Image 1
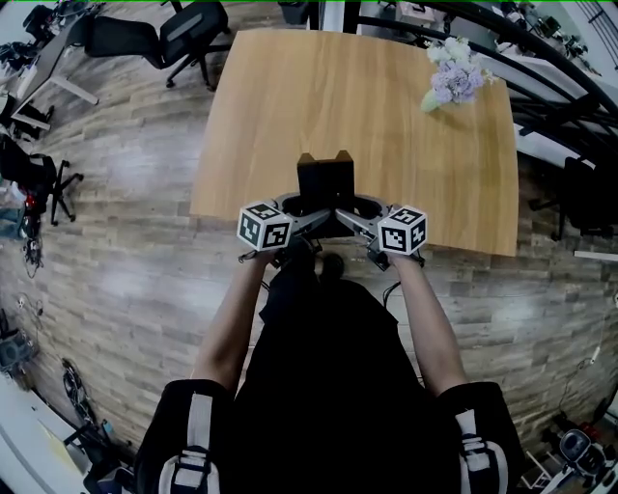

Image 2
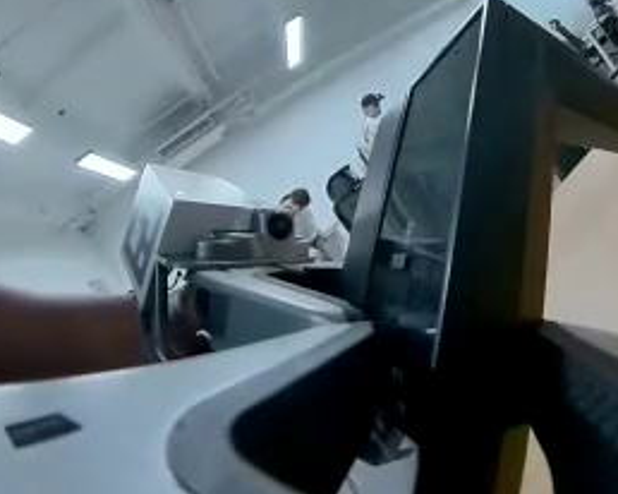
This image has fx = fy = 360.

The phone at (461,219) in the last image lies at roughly 3.4 in from the camera.
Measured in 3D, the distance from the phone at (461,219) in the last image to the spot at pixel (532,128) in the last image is 1.3 in.
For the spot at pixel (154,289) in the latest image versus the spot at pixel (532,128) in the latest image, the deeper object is the spot at pixel (154,289) in the latest image.
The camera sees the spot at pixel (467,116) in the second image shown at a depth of 3.4 in.
